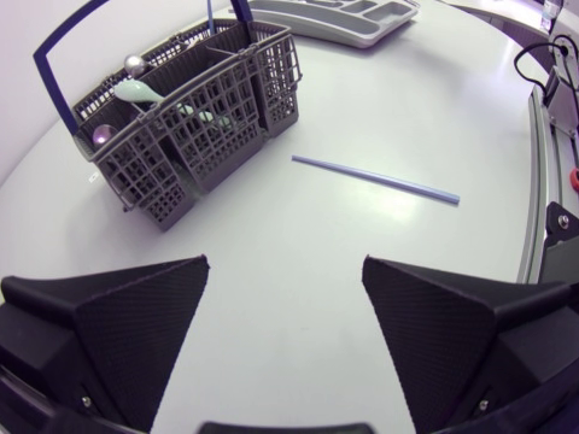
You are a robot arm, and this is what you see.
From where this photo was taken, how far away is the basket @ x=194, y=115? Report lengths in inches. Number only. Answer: 8
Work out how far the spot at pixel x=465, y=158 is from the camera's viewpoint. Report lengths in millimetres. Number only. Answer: 257
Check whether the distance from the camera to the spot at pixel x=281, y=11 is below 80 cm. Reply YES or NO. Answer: YES
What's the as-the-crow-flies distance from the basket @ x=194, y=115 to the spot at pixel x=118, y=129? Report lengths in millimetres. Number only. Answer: 89
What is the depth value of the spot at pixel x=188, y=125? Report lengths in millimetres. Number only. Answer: 212
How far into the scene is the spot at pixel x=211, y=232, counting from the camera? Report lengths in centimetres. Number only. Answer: 25
